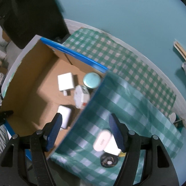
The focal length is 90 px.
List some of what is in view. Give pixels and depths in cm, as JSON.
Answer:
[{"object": "octagonal case", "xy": [81, 97], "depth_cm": 21.3}, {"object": "tin", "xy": [92, 80], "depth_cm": 21.3}]

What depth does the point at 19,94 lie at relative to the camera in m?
0.23

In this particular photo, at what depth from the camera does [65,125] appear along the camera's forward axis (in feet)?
0.74

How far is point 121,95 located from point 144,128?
0.15 metres

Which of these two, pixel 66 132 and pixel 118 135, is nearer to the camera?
pixel 118 135

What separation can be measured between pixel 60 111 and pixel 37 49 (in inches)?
8.12

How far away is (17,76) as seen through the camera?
0.19 m

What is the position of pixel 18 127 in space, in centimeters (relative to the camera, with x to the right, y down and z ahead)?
(-25.7, 12.2, 20.8)

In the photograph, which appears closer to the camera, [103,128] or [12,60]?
[103,128]

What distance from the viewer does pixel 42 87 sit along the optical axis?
282 mm

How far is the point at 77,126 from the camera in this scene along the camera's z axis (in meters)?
0.26

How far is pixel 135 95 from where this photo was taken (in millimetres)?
265

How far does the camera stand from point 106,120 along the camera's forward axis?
0.853 ft

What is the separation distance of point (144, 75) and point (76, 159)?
69.1cm

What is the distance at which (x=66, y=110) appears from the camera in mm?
229

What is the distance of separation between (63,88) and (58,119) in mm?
169

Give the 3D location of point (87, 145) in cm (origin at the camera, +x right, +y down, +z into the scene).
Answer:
(-1.5, 17.1, 24.9)

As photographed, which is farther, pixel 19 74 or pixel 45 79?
pixel 45 79
